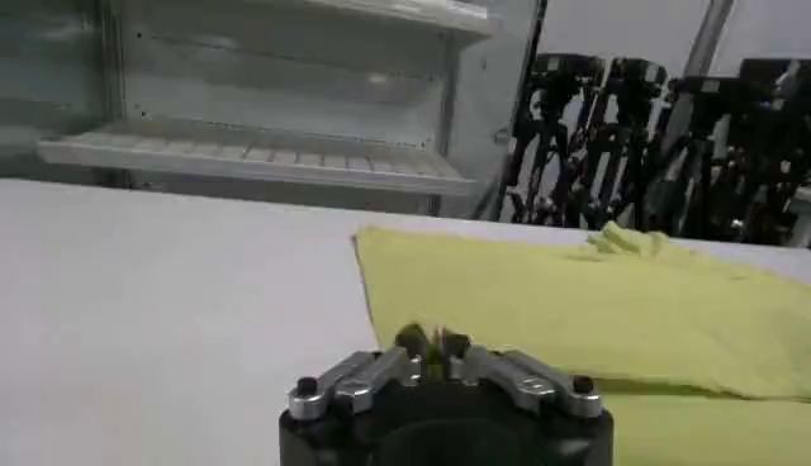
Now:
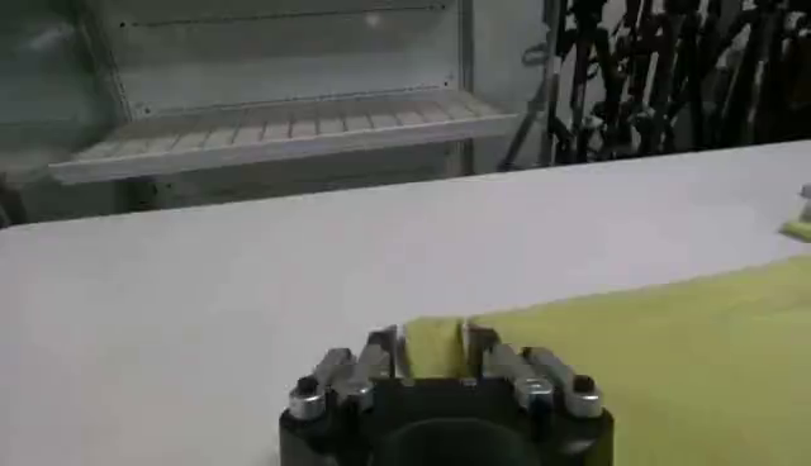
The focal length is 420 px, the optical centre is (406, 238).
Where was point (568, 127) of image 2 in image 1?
[523, 202]
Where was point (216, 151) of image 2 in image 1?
[199, 160]
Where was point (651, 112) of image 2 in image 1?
[598, 203]
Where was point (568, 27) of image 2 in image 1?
[534, 118]
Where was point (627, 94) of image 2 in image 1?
[579, 184]
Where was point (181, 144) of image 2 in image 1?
[169, 148]
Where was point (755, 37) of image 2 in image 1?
[689, 159]
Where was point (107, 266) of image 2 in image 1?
[83, 223]
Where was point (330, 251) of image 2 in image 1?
[278, 245]
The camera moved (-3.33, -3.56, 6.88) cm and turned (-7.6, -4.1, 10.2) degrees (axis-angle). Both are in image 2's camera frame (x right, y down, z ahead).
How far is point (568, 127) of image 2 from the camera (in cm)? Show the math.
Same point in image 1: (523, 202)
Lens distortion: small
Corrected for the turn = (523, 202) rotated by (7.6, 4.1, -10.2) degrees = (545, 120)
Shift in x = 545 - 568 = -23 px
Pixels from centre = 545 - 406 = 139 px
Depth = (focal length × move right - pixels from centre × move ahead) / shift = (420 × (-3.33) - 139 × 6.88) / (-23) = (-1398.6 - 956.32) / (-23) = -2354.92 / (-23) = 102.4 cm
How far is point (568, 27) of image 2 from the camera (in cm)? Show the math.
Same point in image 1: (534, 118)
Lens distortion: small
Corrected for the turn = (534, 118) rotated by (7.6, 4.1, -10.2) degrees = (545, 26)
Shift in x = 545 - 568 = -23 px
Pixels from centre = 545 - 406 = 139 px
Depth = (focal length × move right - pixels from centre × move ahead) / shift = (420 × (-3.33) - 139 × 6.88) / (-23) = (-1398.6 - 956.32) / (-23) = -2354.92 / (-23) = 102.4 cm
